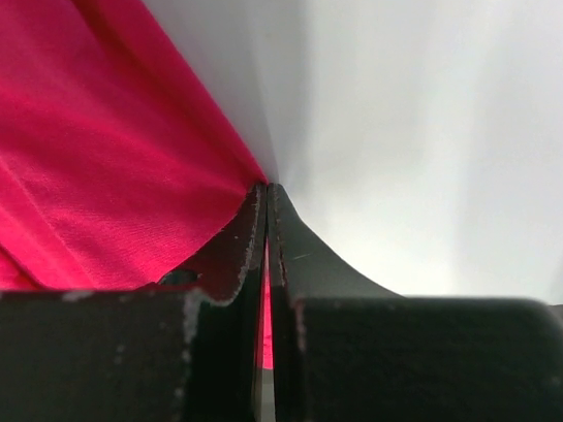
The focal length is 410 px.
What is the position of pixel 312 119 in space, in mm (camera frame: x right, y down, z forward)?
(10, -32, 141)

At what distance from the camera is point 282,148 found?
14.7cm

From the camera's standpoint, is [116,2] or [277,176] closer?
[116,2]

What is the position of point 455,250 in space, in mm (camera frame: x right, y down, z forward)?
(73, 16, 178)

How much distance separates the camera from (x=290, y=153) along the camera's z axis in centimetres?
14.8

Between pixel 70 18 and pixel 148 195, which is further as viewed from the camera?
pixel 148 195

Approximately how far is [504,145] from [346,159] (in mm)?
57

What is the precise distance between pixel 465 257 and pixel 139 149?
140 millimetres

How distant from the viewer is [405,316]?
0.103 feet

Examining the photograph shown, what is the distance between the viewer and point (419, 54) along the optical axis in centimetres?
12.9

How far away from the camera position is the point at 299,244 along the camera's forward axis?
0.293 ft

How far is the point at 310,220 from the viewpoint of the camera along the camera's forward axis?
16.7cm

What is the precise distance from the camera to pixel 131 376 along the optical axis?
0.029m

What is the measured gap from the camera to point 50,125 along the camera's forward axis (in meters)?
0.121

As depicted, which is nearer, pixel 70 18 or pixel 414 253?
pixel 70 18

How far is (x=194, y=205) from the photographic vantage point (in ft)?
0.486

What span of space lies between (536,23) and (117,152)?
0.136 metres

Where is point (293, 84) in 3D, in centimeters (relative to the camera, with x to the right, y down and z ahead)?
(0.4, -4.2, 13.3)

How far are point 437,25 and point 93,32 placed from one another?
3.95 inches

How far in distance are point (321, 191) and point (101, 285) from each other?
0.096m
